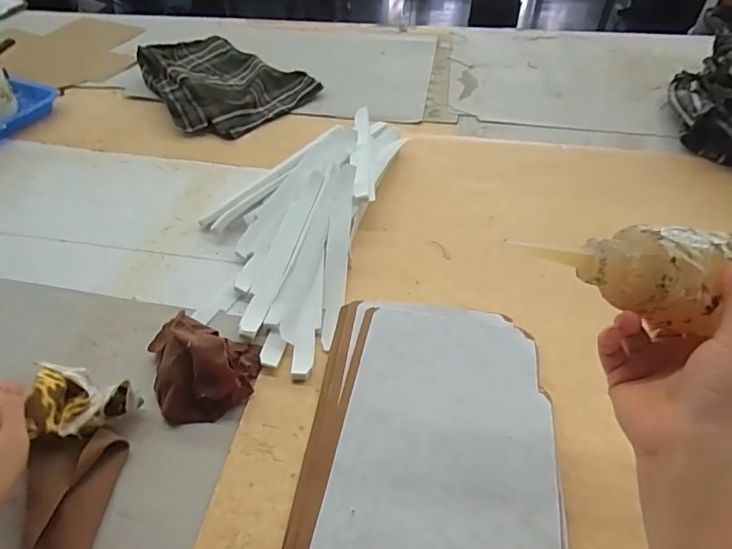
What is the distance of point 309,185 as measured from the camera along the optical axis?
2.038 ft

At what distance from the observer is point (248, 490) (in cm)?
38.7

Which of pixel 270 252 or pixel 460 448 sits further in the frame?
pixel 270 252

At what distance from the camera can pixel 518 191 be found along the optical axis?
67.5 centimetres

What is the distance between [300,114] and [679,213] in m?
0.557

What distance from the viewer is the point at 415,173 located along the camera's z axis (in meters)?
0.696

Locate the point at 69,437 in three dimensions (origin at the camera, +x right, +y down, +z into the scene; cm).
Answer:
(-23.8, 13.1, 37.6)

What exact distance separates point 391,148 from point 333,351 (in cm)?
35.2

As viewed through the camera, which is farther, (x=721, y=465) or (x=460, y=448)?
(x=460, y=448)

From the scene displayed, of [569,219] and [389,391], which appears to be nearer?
[389,391]

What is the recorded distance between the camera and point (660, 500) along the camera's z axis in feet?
0.935

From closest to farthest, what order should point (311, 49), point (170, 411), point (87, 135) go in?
1. point (170, 411)
2. point (87, 135)
3. point (311, 49)

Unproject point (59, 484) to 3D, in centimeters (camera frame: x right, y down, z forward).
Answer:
(-23.6, 16.2, 36.1)

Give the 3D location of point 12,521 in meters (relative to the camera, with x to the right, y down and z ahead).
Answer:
(-0.276, 0.193, 0.363)

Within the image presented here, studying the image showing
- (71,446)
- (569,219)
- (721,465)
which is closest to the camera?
(721,465)

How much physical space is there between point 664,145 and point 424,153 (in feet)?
1.152

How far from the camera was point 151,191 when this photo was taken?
2.294ft

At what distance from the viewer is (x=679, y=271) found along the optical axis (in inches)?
11.97

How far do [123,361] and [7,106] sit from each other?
57.1cm

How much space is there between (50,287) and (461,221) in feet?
1.653

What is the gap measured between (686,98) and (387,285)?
0.566 m

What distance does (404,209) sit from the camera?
25.57 inches

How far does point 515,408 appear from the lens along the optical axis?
0.444 m
